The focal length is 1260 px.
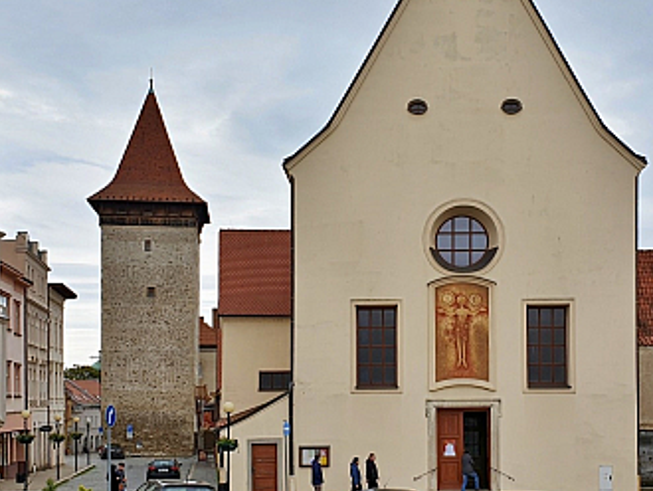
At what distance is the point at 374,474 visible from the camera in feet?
114

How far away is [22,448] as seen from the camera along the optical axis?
60.0m

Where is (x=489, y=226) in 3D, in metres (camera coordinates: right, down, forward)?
(5.01, -0.57, 38.61)

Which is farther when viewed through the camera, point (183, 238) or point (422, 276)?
point (183, 238)

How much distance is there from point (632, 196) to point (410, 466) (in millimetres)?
10592

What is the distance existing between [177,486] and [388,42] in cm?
1811

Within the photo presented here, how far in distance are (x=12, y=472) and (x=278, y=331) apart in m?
14.2

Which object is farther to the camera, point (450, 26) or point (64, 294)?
point (64, 294)

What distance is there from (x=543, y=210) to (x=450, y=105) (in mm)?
4335

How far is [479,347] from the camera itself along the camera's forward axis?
3810cm

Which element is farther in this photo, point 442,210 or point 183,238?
point 183,238

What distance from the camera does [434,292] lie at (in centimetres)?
3822

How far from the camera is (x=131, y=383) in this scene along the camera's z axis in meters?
75.0

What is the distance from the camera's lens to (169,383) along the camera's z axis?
74.8m

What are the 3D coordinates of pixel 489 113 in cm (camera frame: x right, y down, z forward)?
(505, -407, 3878)

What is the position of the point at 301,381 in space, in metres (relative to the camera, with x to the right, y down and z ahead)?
(-0.73, 4.03, 37.92)

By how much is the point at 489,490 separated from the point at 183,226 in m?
42.3

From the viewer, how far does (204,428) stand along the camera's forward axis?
2752 inches

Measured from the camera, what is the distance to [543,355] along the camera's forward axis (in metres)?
38.1

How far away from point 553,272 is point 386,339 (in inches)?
214

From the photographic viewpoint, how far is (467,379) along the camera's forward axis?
37870 mm
